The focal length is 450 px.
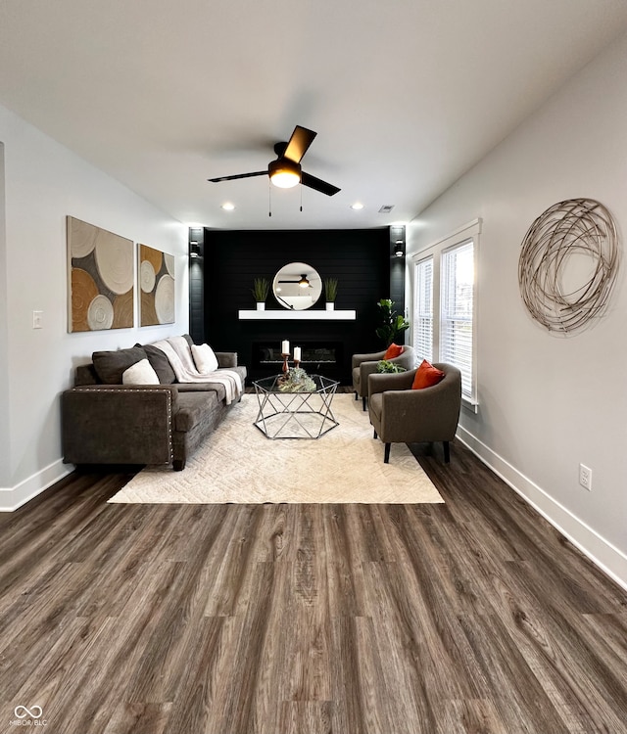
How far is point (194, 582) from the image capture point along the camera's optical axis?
6.81 feet

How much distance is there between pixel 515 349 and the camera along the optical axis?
324 cm

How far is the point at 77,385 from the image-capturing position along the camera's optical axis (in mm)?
3639

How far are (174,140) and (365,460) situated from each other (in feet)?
9.67

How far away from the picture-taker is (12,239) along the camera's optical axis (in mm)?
2889

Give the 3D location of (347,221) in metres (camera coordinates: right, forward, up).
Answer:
(0.50, 6.57, 2.14)

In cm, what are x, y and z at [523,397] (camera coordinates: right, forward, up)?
(148, 313, -22)

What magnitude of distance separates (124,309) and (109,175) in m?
1.27

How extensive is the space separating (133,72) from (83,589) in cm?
265

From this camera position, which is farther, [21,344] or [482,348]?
[482,348]

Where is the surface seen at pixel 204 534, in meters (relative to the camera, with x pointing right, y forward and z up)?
(-0.63, 2.56, -0.96)

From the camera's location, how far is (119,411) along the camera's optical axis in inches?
135

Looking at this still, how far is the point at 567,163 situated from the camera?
2551 mm

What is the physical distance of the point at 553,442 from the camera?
8.98 feet

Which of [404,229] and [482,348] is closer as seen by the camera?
[482,348]

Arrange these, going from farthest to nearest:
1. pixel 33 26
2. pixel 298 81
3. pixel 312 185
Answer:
pixel 312 185, pixel 298 81, pixel 33 26

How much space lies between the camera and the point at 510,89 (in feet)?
8.61

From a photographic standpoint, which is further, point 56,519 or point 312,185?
point 312,185

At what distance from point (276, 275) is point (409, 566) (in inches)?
233

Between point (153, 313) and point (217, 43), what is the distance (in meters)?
3.64

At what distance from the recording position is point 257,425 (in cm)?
485

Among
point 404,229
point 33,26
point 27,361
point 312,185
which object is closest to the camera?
point 33,26

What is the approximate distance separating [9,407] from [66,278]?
1118 mm
